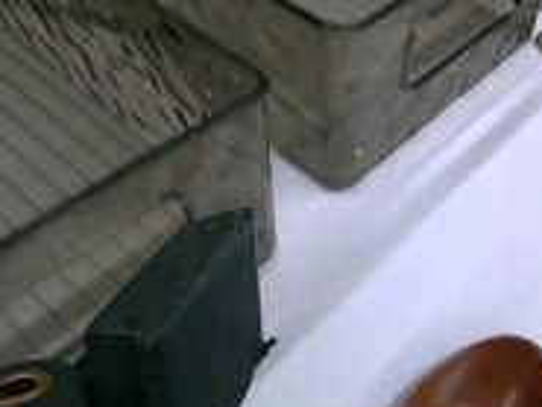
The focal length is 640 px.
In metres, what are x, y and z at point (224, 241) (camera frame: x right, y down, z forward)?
(-0.006, 0.005, 0.092)

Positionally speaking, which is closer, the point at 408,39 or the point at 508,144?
the point at 408,39

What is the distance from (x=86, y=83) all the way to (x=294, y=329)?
0.144 metres

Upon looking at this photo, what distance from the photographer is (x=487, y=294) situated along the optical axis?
0.218 metres

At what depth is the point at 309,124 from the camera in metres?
0.235

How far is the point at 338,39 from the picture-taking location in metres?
0.194

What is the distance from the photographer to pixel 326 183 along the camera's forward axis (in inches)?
9.91

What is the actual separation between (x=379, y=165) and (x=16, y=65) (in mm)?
167

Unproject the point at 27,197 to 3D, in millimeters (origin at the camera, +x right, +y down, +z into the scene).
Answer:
(-88, -2, 260)

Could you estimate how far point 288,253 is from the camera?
0.237 meters

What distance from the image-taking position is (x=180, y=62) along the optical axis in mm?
213

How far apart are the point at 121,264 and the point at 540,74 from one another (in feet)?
0.697

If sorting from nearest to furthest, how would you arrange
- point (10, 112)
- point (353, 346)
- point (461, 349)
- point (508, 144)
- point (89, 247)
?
point (89, 247) → point (461, 349) → point (353, 346) → point (508, 144) → point (10, 112)

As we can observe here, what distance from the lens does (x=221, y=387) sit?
0.087m

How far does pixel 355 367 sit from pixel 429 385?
0.094ft

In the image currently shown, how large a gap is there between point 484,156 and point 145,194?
0.151 metres

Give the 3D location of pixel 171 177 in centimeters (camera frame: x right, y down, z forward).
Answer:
(-2.4, -0.7, 17.2)

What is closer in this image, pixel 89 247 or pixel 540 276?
pixel 89 247

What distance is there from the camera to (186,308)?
77 mm

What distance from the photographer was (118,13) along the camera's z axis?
227 millimetres

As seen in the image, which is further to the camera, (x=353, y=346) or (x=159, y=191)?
(x=353, y=346)

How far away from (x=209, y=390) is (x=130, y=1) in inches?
6.42

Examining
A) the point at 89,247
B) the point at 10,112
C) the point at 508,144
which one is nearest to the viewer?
the point at 89,247
